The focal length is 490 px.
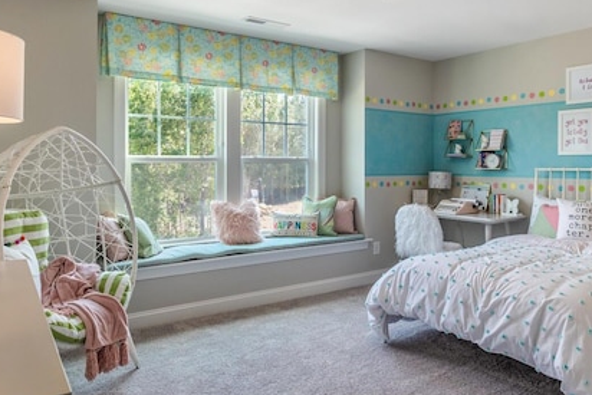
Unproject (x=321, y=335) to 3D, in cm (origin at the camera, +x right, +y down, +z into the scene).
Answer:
(18, 94, 338)

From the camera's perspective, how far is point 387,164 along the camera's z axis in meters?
4.91

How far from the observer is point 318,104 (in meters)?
4.92

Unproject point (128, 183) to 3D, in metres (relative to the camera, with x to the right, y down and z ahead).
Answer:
(-1.30, -0.12, 4.04)

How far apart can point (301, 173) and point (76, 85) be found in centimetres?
218

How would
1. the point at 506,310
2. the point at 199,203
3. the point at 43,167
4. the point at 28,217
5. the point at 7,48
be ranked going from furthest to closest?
the point at 199,203, the point at 43,167, the point at 28,217, the point at 506,310, the point at 7,48

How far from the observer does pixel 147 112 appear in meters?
4.10

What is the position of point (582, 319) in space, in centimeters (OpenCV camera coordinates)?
(125, 54, 205)

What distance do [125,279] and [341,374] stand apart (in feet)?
4.30

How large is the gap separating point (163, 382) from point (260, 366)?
0.53 m

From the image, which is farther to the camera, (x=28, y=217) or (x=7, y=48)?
(x=28, y=217)

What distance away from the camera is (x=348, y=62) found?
4.92m

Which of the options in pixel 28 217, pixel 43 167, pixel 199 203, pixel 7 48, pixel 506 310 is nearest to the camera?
pixel 7 48

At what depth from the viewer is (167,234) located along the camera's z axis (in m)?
4.22

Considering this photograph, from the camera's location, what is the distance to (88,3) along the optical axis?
342cm

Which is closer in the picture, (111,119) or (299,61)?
(111,119)

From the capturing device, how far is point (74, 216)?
11.4 feet

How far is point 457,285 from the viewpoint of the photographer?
2.65m

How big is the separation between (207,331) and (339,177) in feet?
7.19

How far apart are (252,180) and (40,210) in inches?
73.5

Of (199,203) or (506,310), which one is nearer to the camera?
(506,310)

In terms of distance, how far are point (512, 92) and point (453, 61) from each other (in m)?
0.83

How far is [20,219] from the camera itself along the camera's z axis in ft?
9.41
